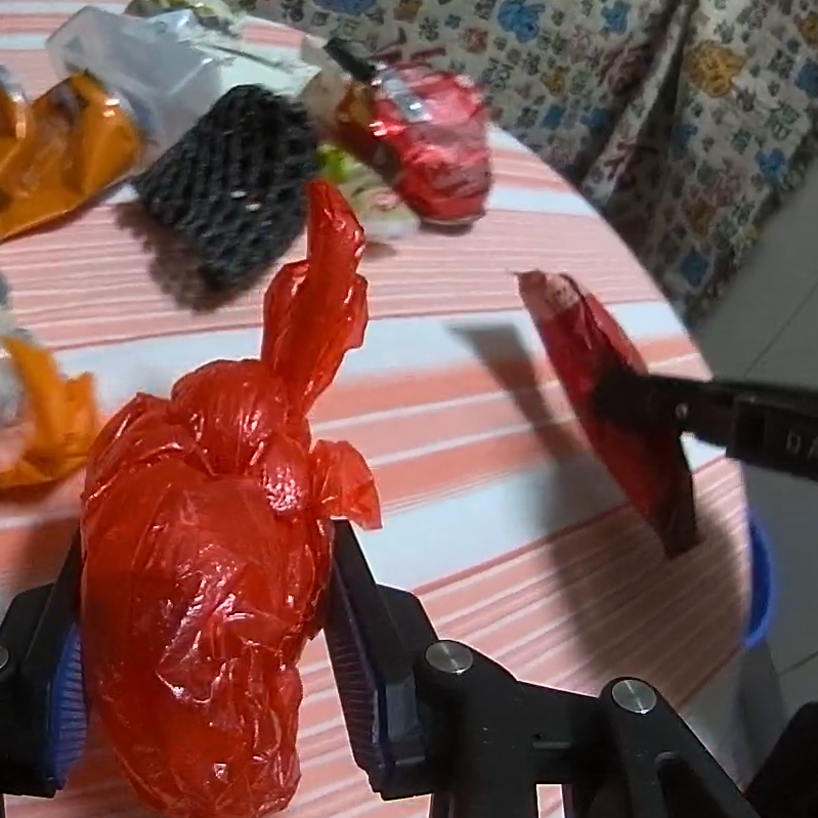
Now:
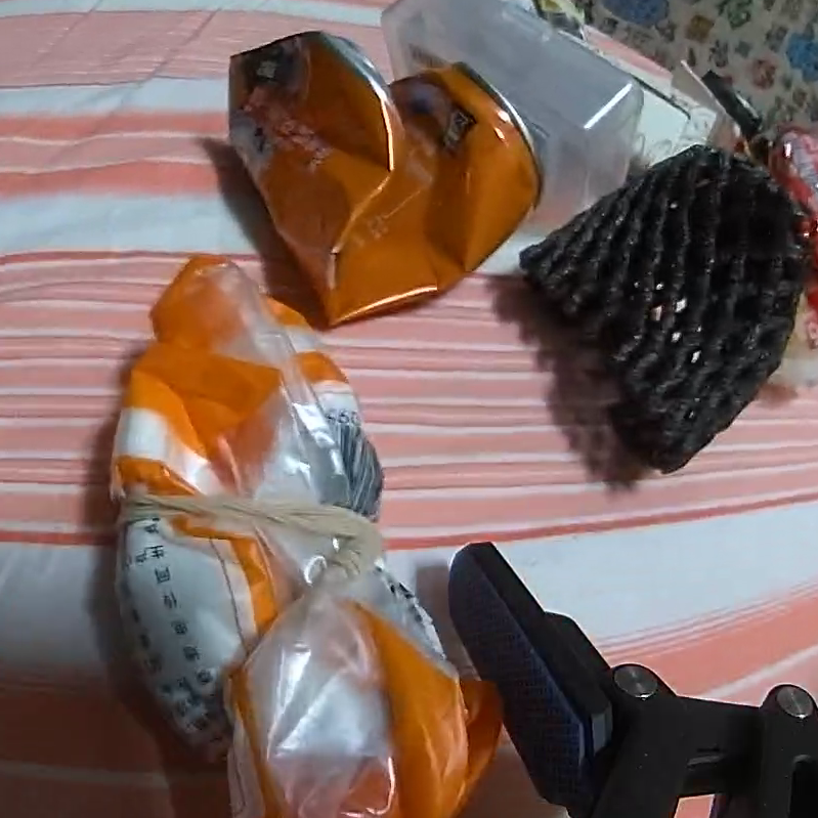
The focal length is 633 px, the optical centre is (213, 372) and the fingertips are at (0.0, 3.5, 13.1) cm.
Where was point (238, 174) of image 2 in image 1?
out of view
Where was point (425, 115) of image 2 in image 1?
[64, 107]
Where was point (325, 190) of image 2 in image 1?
out of view
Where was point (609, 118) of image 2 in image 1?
[191, 85]
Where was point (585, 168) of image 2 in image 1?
[179, 122]
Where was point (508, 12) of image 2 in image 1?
[136, 26]
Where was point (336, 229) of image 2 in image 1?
out of view
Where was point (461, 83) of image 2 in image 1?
[82, 81]
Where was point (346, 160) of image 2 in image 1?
out of view
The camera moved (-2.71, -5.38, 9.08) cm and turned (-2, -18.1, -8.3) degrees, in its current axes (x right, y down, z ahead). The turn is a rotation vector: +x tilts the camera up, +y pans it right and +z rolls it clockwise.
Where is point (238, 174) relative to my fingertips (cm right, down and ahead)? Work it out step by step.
Same point in image 1: out of view, so can't triangulate
Depth ≈ 19.5 cm
Right of the camera ≈ 0.8 cm
Down from the camera ≈ -6.3 cm
Offset = (right, down, depth) - fingertips = (0.8, -6.3, 19.5) - (0.0, 3.5, 13.1) = (0.8, -9.8, 6.4) cm
Between the fingers? no
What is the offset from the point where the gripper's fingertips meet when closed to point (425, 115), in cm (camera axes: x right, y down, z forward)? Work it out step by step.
Same point in image 1: (64, 107)
Lens distortion: too large to triangulate
Depth ≈ 15.8 cm
Right of the camera ≈ 5.9 cm
Down from the camera ≈ -7.1 cm
Offset = (right, down, depth) - fingertips = (5.9, -7.1, 15.8) - (0.0, 3.5, 13.1) = (5.9, -10.6, 2.7) cm
Between the fingers? no
